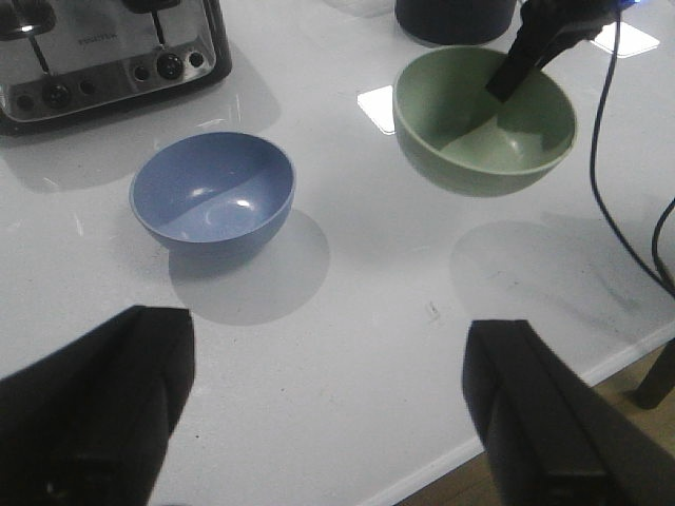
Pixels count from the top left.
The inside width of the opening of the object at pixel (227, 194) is 5.1 inches.
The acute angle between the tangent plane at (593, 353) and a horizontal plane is 0 deg.
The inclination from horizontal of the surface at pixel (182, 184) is 60 deg.
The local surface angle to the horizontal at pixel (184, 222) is 18 deg.
